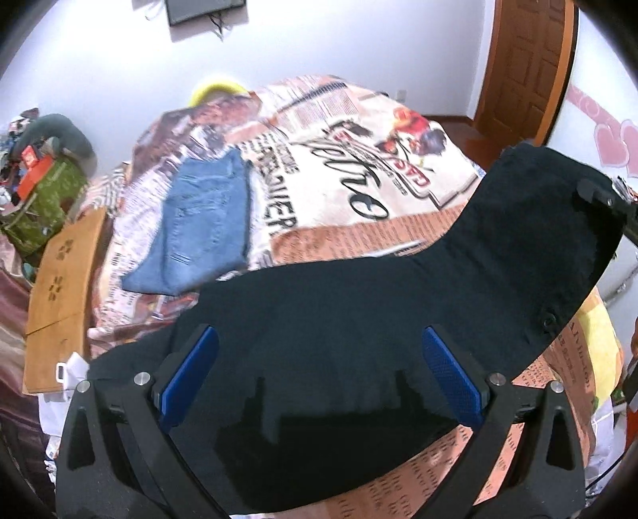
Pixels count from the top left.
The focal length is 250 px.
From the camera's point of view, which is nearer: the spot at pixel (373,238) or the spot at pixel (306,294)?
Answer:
The spot at pixel (306,294).
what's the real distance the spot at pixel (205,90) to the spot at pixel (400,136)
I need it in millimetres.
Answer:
~1170 mm.
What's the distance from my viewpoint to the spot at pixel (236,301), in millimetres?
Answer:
~245 mm.
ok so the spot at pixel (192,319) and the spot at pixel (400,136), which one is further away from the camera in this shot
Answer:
The spot at pixel (400,136).
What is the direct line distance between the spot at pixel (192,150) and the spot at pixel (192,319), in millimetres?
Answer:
~456 mm.
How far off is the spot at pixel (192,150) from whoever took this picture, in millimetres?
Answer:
~505 mm.
